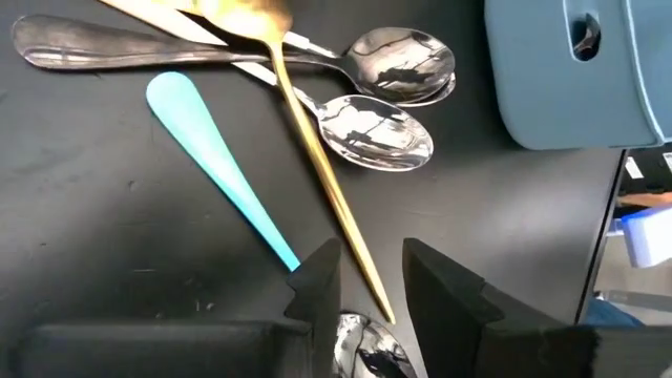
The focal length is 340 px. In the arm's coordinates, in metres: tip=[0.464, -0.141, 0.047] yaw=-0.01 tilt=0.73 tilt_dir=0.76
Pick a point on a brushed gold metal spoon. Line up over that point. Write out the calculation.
Brushed gold metal spoon: pixel (314, 158)
Going straight down, the gripper lands at: (310, 248)
Offset right in the image ≈ -0.003 m
Offset up in the image ≈ 0.037 m
Image right, in the arm's axes = (cos(yaw), sin(yaw)) = (cos(-0.01), sin(-0.01)) = (1.000, -0.010)
Image up, in the arm's axes = (-sin(yaw), cos(yaw)) = (0.010, 1.000)
Move = offset right × image right + offset up × image up = -0.003 × (1.000, -0.010) + 0.037 × (0.010, 1.000) = (-0.003, 0.037) m
New position = tip + move = (0.464, -0.141) + (-0.003, 0.037) = (0.461, -0.104) m
Distance to move = √((-0.003)² + 0.037²) = 0.037 m
Lined up before the move (within 0.02 m)? 0.037 ≥ 0.02, so no
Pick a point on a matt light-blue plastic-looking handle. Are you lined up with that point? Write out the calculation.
Matt light-blue plastic-looking handle: pixel (215, 163)
Going straight down, the gripper lands at: (310, 248)
Offset right in the image ≈ -0.041 m
Offset up in the image ≈ 0.032 m
Image right, in the arm's axes = (cos(yaw), sin(yaw)) = (cos(-0.01), sin(-0.01)) = (1.000, -0.010)
Image up, in the arm's axes = (-sin(yaw), cos(yaw)) = (0.010, 1.000)
Move = offset right × image right + offset up × image up = -0.041 × (1.000, -0.010) + 0.032 × (0.010, 1.000) = (-0.041, 0.032) m
New position = tip + move = (0.464, -0.141) + (-0.041, 0.032) = (0.423, -0.109) m
Distance to move = √((-0.041)² + 0.032²) = 0.052 m
Lined up (within 0.02 m)? 0.052 ≥ 0.02, so no
